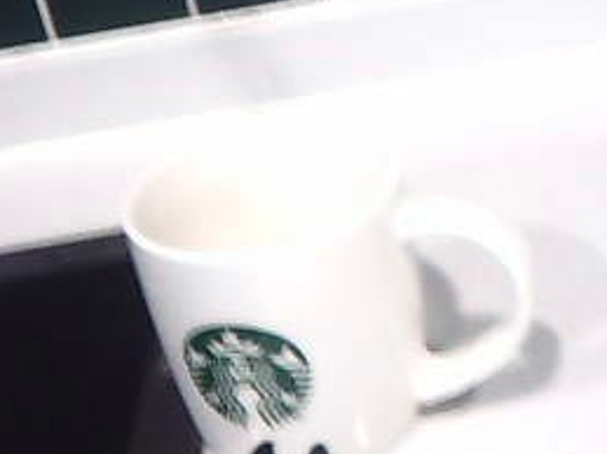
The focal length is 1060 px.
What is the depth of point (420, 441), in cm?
34.2
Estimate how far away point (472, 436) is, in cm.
34.1
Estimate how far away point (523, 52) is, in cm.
58.6
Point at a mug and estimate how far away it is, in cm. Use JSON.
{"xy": [287, 300], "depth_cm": 29.9}
